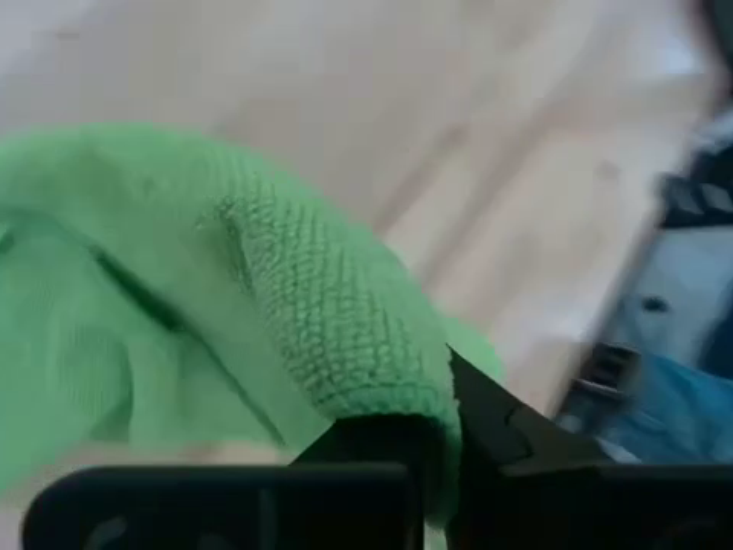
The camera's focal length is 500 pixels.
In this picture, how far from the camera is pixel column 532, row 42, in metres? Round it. 0.41 metres
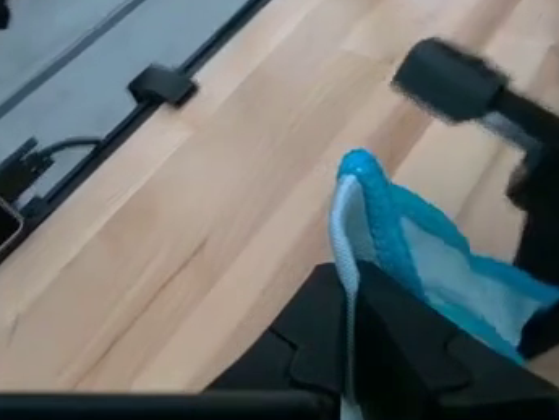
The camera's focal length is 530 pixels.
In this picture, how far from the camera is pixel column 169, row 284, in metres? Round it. 0.29 metres
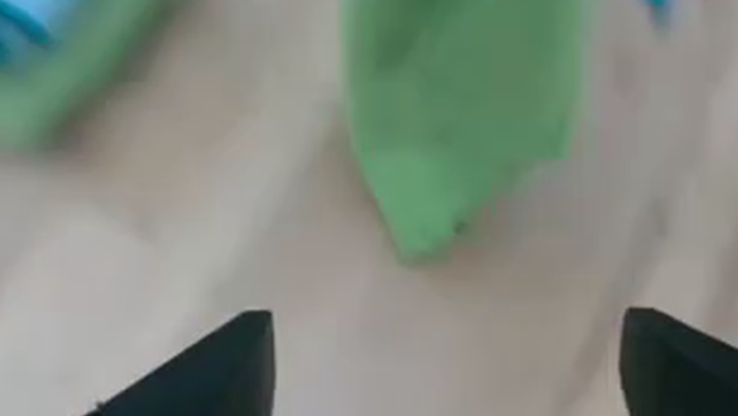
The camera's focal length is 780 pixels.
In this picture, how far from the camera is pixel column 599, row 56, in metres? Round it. 0.47 metres
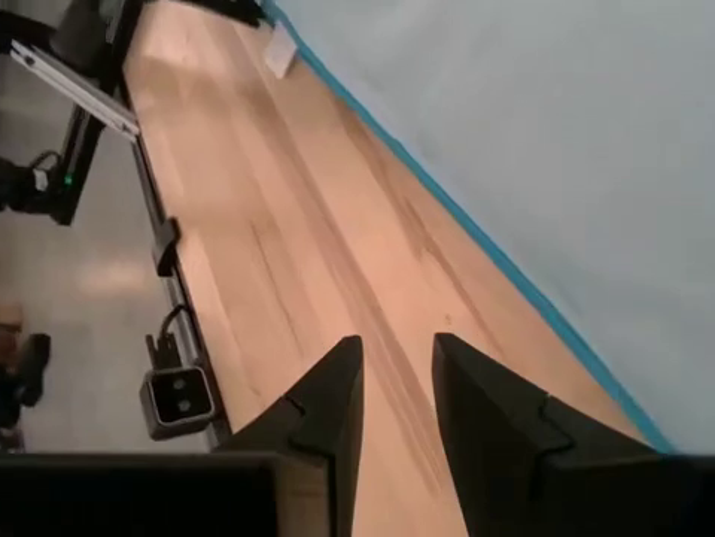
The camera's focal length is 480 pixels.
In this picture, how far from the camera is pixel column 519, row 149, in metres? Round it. 0.20 metres
